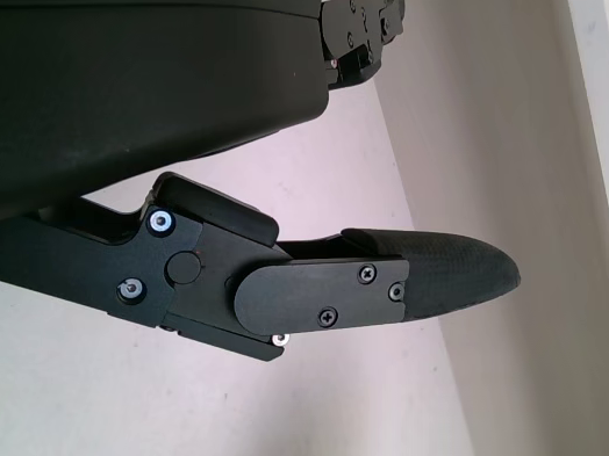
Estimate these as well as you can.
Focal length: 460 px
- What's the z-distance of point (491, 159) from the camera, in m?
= 0.538
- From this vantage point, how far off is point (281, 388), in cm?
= 26.7
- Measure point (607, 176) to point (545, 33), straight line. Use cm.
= 16.5
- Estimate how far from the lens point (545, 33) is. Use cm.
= 47.9
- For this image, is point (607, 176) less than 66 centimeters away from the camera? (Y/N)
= Y
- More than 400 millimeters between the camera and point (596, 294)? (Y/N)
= Y
